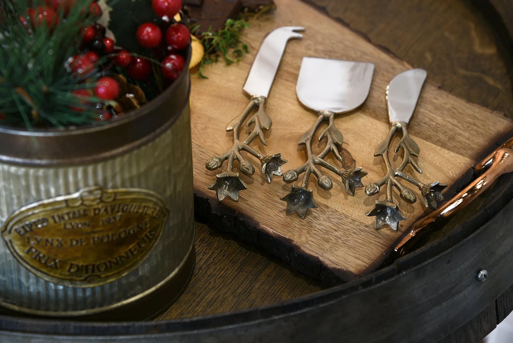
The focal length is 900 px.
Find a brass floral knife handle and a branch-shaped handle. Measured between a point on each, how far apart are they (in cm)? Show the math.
Brass floral knife handle: at (314, 160), depth ≈ 72.5 cm
Branch-shaped handle: at (392, 179), depth ≈ 71.8 cm
Difference across the image ≈ 6.4 cm
Depth difference = 72.5 - 71.8 = 0.7 cm
Distance = √(difference across the image² + depth difference²) = √(6.4² + 0.7²) = 6.4 cm
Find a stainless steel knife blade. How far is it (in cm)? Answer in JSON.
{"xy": [334, 83], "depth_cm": 79.2}
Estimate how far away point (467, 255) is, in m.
0.627
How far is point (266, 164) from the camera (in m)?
0.712
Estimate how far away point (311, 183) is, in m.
0.725
